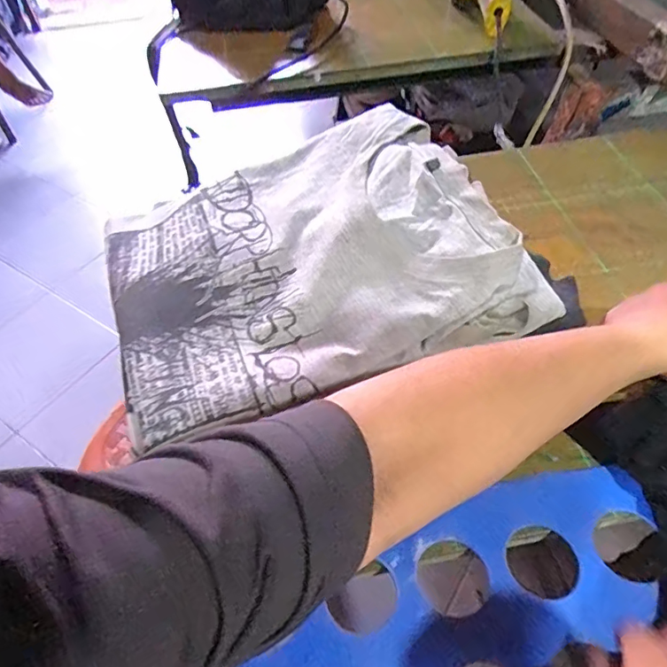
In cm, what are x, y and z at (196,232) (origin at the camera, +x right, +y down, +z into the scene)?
(-10.4, -7.6, 38.1)

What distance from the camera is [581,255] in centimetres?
45.0

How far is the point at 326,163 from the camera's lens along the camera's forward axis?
41.3 cm

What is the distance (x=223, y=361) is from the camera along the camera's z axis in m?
0.323

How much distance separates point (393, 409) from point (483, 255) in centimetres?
14.0

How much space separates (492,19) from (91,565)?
821 millimetres

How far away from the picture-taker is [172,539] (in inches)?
6.12

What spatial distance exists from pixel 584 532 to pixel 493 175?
0.364 m

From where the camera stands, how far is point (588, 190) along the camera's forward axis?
51.1cm

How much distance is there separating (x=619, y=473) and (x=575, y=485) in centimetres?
2.9

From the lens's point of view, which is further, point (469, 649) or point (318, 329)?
point (318, 329)

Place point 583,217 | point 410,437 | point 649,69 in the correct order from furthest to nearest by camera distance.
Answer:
point 649,69 → point 583,217 → point 410,437

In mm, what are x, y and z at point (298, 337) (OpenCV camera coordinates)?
(-23, 2, 332)

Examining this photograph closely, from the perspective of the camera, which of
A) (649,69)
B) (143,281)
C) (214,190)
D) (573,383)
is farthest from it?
(649,69)

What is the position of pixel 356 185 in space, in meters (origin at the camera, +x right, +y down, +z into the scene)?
(0.017, -0.110, 0.373)

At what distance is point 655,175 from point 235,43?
77.8 cm

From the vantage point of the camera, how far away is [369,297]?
32.9cm

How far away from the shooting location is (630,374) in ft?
0.939

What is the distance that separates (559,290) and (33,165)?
2593 millimetres

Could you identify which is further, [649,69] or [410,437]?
[649,69]

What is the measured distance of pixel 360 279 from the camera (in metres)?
0.335

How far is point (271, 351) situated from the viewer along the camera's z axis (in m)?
0.328

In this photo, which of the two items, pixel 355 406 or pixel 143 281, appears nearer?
pixel 355 406
